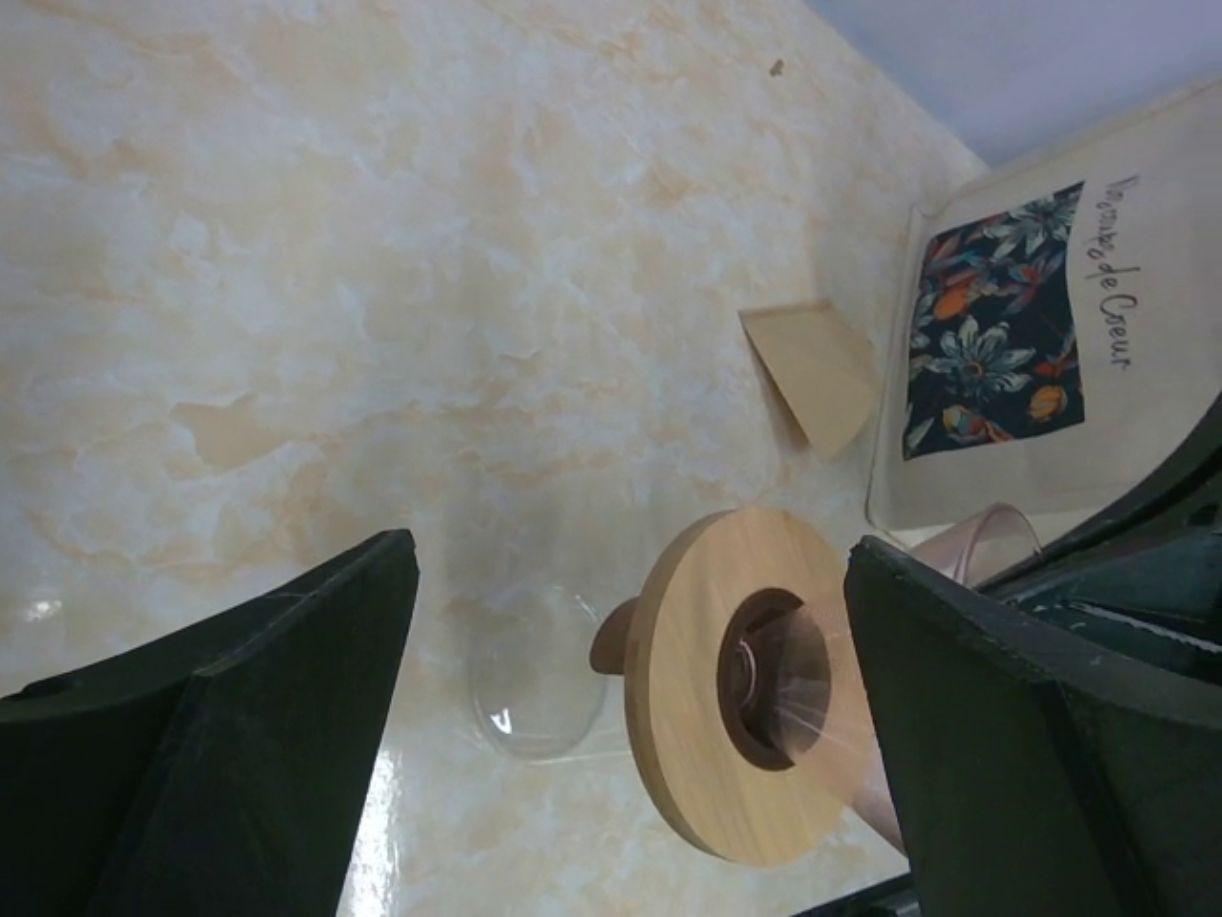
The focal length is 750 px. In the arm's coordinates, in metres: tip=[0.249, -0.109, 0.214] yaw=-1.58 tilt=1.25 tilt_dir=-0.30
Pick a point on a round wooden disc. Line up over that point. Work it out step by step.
Round wooden disc: pixel (757, 816)
Where the gripper would land: (297, 609)
Error right in the picture ≈ 0.108 m
Error up in the picture ≈ -0.068 m
Picture right, in the arm's axes = (cos(yaw), sin(yaw)) = (cos(-1.58), sin(-1.58)) = (-0.009, -1.000)
Picture up, in the arm's axes = (-sin(yaw), cos(yaw)) = (1.000, -0.009)
Move = error right × picture right + error up × picture up = 0.108 × (-0.009, -1.000) + (-0.068) × (1.000, -0.009) = (-0.069, -0.107) m
Goal = tip + move = (0.249, -0.109) + (-0.069, -0.107) = (0.180, -0.216) m
Distance to move = √((-0.069)² + (-0.107)²) = 0.127 m
Lined up to begin with (within 0.02 m)? 0.127 ≥ 0.02, so no
